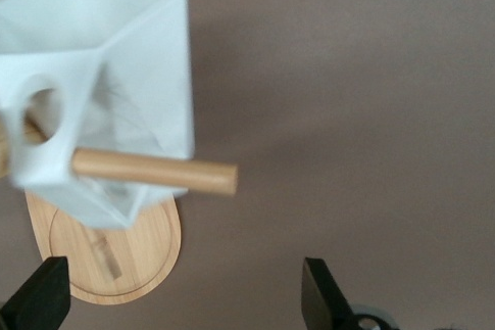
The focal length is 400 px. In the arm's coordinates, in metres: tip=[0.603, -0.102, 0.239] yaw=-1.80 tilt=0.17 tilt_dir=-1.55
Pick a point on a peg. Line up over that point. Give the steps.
Peg: pixel (151, 169)
Where the gripper would land: (160, 184)
Error right in the image ≈ -0.013 m
Error up in the image ≈ 0.052 m
Image right, in the arm's axes = (cos(yaw), sin(yaw)) = (cos(-1.80), sin(-1.80)) = (-0.227, -0.974)
Image up, in the arm's axes = (-sin(yaw), cos(yaw)) = (0.974, -0.227)
Move = error right × image right + error up × image up = -0.013 × (-0.227, -0.974) + 0.052 × (0.974, -0.227) = (0.054, 0.001) m
Target = tip + move = (0.603, -0.102) + (0.054, 0.001) = (0.657, -0.101) m
Distance to move = √(0.054² + 0.001²) = 0.054 m
Lined up to begin with (within 0.02 m)? 0.054 ≥ 0.02, so no
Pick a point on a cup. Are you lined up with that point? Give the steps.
Cup: pixel (101, 46)
Where the gripper would land: (160, 184)
Error right in the image ≈ -0.030 m
Error up in the image ≈ 0.097 m
Image right, in the arm's axes = (cos(yaw), sin(yaw)) = (cos(-1.80), sin(-1.80)) = (-0.227, -0.974)
Image up, in the arm's axes = (-sin(yaw), cos(yaw)) = (0.974, -0.227)
Move = error right × image right + error up × image up = -0.030 × (-0.227, -0.974) + 0.097 × (0.974, -0.227) = (0.101, 0.007) m
Target = tip + move = (0.603, -0.102) + (0.101, 0.007) = (0.704, -0.095) m
Distance to move = √(0.101² + 0.007²) = 0.101 m
Lined up (within 0.02 m)? 0.101 ≥ 0.02, so no
